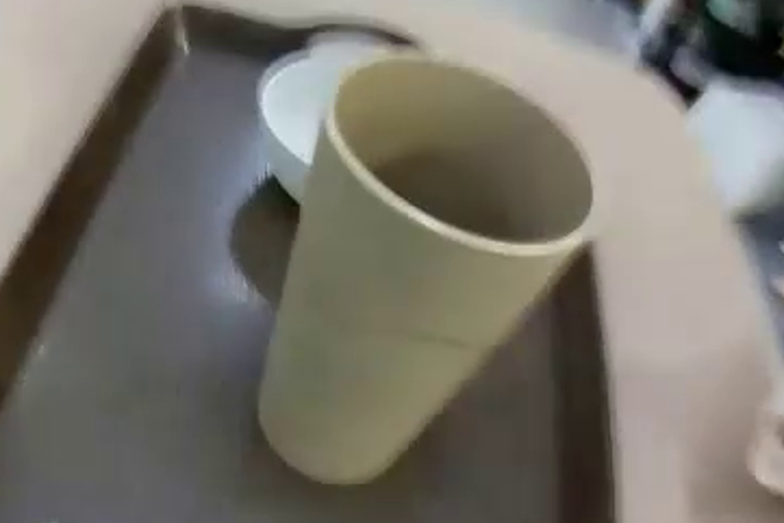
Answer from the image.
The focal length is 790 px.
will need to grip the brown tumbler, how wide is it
7.2 centimetres

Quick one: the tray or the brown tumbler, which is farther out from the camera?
The tray

